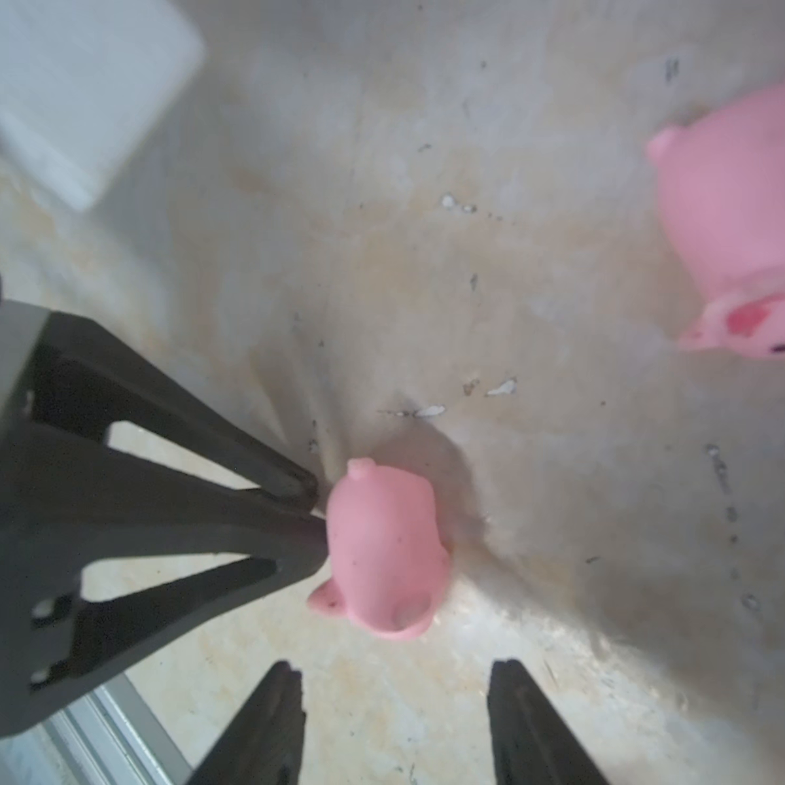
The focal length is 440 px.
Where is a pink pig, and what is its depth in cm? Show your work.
Pixel: (391, 560)
Opposite edges: (328, 538), (449, 563)
Size in the image = √((449 − 328)² + (563 − 538)²) = 124 px
Real size ≈ 3.3 cm
Depth = focal length × real size / size in the image = 440 × 3.3 / 124 = 11.7 cm
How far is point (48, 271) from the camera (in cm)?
20.4
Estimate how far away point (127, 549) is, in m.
0.085
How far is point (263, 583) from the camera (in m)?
0.119
